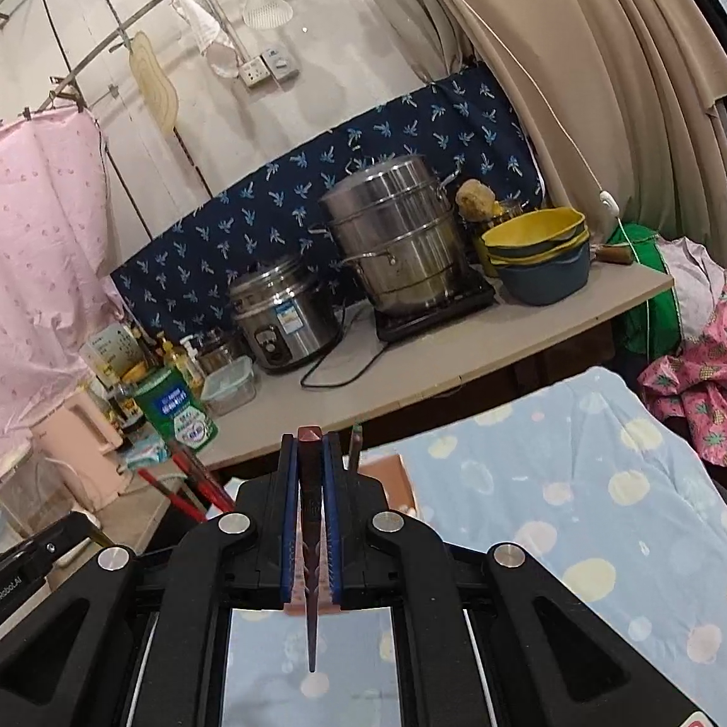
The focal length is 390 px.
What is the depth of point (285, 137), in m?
1.14
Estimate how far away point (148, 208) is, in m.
1.27
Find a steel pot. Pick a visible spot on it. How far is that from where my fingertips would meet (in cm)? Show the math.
Where the fingertips would meet: pixel (314, 457), depth ≈ 12.9 cm
Steel pot: pixel (285, 317), depth ≈ 95.3 cm
Forward = object depth - fingertip depth = 95.3 - 12.9 = 82.4 cm
Right of the fingertips ≈ -6.4 cm
Down from the fingertips ≈ -11.6 cm
Total distance = sqrt(forward^2 + right^2 + down^2) = sqrt(82.4^2 + (-6.4)^2 + (-11.6)^2) = 83.5 cm
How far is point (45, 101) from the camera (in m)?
0.94
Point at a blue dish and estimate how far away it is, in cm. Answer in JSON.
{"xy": [545, 283], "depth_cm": 64.7}
